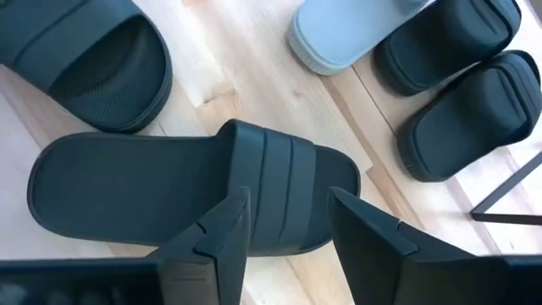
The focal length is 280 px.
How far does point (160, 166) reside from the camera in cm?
21.9

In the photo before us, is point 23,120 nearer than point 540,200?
Yes

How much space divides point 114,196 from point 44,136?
0.08m

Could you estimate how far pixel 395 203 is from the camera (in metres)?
0.30

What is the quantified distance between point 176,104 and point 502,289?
25.2cm

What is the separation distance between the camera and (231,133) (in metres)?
0.21

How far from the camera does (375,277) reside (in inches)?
2.75

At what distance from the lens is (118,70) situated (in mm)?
223

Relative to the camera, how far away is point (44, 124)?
0.723ft

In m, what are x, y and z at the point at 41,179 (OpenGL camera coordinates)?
(-0.161, -0.018, -0.192)

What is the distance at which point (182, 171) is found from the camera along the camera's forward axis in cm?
22.2

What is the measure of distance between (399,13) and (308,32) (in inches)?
4.63

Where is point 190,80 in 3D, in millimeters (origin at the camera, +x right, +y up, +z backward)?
(-75, 68, -258)

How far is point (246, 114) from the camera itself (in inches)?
10.54

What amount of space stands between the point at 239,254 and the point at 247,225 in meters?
0.01

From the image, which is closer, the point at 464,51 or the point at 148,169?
the point at 148,169

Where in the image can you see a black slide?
[195,191]
